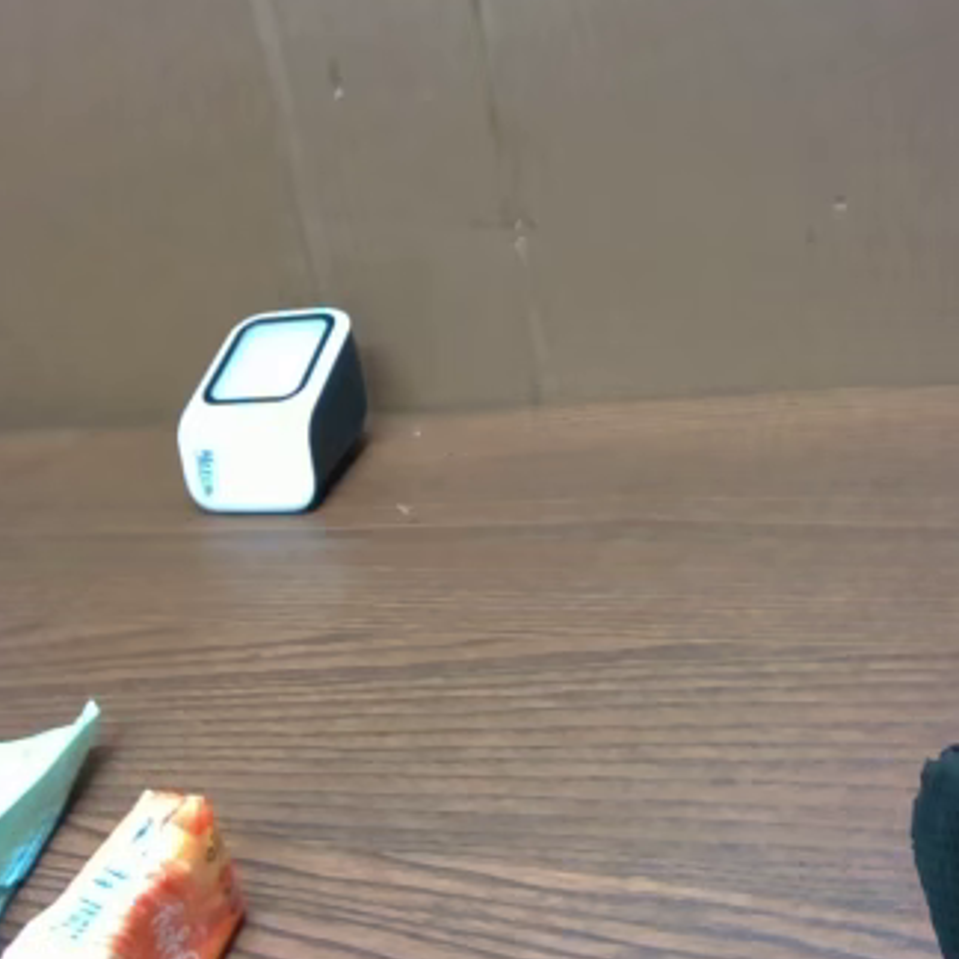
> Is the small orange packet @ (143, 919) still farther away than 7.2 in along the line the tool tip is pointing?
nope
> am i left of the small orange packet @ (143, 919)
nope
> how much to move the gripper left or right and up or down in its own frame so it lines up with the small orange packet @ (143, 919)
left 3.5 in and down 6.4 in
